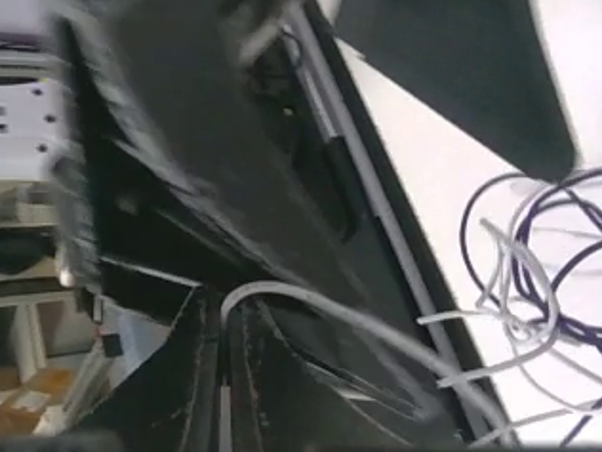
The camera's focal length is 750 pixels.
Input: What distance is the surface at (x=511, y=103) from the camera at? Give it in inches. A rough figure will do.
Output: 8 inches.
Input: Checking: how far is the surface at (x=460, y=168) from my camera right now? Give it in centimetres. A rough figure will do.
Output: 41 centimetres.
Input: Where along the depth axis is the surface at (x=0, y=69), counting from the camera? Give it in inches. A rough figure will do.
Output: 30 inches.
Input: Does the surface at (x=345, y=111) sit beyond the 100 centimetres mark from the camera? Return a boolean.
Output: False
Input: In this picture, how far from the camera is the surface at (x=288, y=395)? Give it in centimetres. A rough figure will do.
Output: 9 centimetres.
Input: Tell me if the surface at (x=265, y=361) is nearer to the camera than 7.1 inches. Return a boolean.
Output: True
